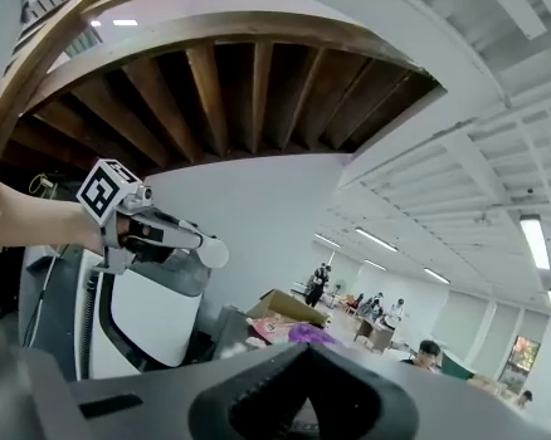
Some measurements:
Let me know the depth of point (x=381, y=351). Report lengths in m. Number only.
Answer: 3.351
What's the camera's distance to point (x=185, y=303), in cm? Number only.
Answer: 57.2
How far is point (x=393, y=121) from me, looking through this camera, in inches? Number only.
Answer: 50.9
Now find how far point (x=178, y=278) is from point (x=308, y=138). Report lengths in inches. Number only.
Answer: 62.0
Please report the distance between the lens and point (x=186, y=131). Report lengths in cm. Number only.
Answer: 136.7
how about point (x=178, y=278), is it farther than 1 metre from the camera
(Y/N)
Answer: N
